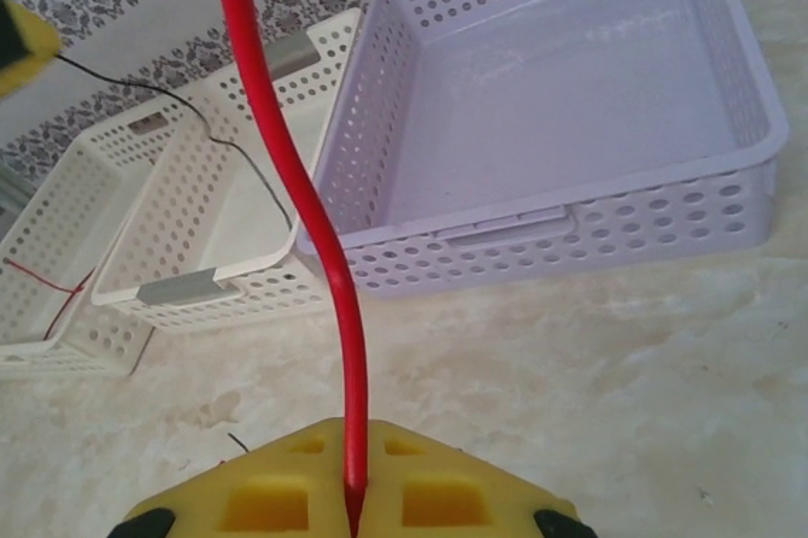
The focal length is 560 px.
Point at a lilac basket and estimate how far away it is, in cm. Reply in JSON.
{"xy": [557, 107], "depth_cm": 41.8}
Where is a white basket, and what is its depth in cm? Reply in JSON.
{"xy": [209, 216], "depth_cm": 57.4}
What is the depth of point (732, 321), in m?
0.27
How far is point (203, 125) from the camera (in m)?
0.60
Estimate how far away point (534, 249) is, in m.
0.31
